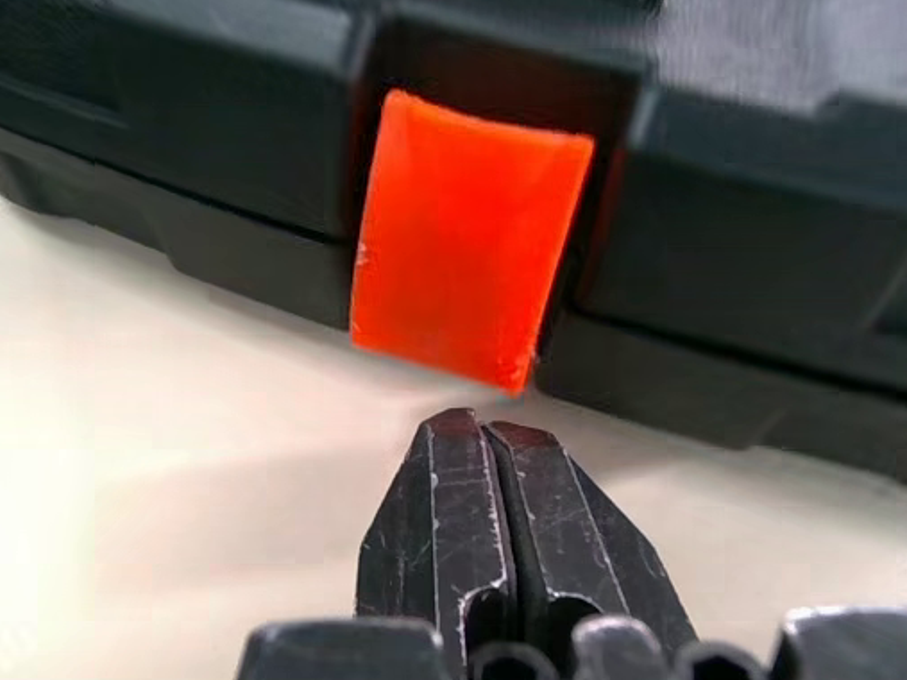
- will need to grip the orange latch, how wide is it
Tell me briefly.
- The width of the orange latch is 1.0in.
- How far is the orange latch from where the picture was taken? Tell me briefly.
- The depth at the orange latch is 3.5in.
